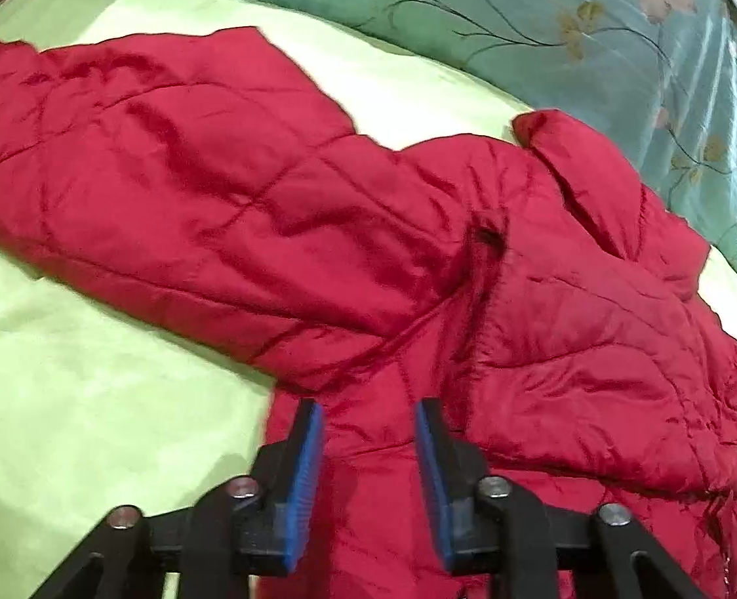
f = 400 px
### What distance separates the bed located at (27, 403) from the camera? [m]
Maybe 0.122 m.

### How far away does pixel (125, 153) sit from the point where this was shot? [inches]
Roughly 6.0 in.

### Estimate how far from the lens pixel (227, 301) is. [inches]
Depth: 5.8 in.

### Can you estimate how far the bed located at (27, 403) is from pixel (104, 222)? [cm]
About 8.6 cm apart.

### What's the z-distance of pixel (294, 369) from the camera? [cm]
Approximately 15.8 cm.

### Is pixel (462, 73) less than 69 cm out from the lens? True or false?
True

